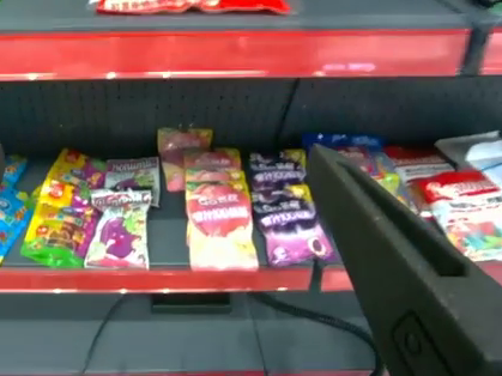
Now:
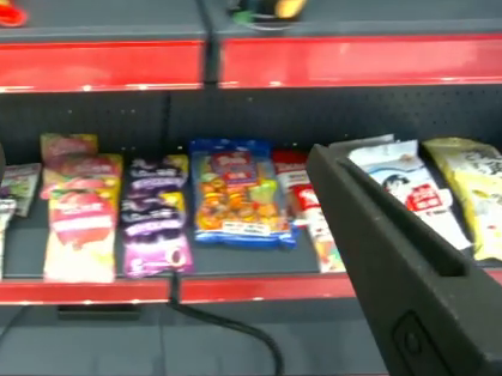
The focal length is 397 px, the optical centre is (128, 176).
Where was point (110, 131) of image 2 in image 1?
[227, 126]
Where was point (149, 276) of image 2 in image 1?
[294, 264]
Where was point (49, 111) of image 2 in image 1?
[172, 106]
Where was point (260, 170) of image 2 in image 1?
[379, 164]
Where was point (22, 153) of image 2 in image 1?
[137, 148]
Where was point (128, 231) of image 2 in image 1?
[263, 222]
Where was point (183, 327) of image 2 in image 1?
[276, 320]
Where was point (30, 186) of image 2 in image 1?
[155, 178]
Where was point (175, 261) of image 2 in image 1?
[317, 250]
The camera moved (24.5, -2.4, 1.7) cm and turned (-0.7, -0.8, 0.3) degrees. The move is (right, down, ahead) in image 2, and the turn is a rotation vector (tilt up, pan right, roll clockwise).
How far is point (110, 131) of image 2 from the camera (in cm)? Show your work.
Match in image 1: (227, 126)
Lens distortion: small
Without the rotation = (227, 126) rotated by (0.7, 0.8, -0.3) degrees = (233, 120)
Parallax in x = 233 − 110 = 123 px
Pixels from centre = 233 − 128 = 105 px
Depth = (focal length × move right − pixels from centre × move ahead) / parallax = (397 × 24.5 − 105 × 1.7) / 123 = (9726.5 − 178.5) / 123 = 9548 / 123 = 77.6 cm
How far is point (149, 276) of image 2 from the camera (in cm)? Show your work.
Match in image 1: (294, 264)
Lens distortion: small
Without the rotation = (294, 264) rotated by (0.7, 0.8, -0.3) degrees = (301, 259)
Parallax in x = 301 − 149 = 152 px
Pixels from centre = 301 − 128 = 173 px
Depth = (focal length × move right − pixels from centre × move ahead) / parallax = (397 × 24.5 − 173 × 1.7) / 152 = (9726.5 − 294.1) / 152 = 9432.4 / 152 = 62.1 cm
